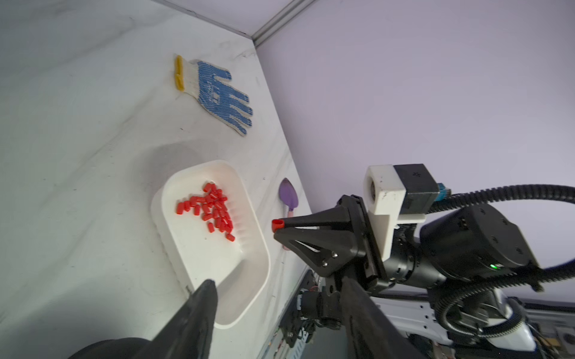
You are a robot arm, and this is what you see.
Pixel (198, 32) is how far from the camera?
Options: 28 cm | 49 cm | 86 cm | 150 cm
49 cm
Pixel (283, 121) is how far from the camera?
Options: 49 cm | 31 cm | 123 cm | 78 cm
78 cm
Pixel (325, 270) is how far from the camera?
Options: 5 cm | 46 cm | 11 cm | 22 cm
22 cm
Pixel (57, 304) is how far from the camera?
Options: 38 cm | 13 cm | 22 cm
22 cm
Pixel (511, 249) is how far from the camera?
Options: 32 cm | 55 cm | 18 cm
18 cm
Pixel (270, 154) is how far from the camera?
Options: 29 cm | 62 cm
62 cm
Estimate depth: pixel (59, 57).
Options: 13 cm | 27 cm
27 cm
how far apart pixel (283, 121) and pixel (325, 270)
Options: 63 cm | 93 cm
63 cm
